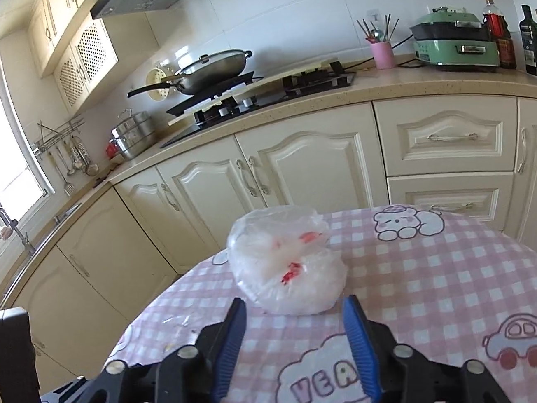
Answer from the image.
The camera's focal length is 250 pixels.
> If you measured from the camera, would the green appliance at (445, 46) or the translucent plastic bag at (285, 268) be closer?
the translucent plastic bag
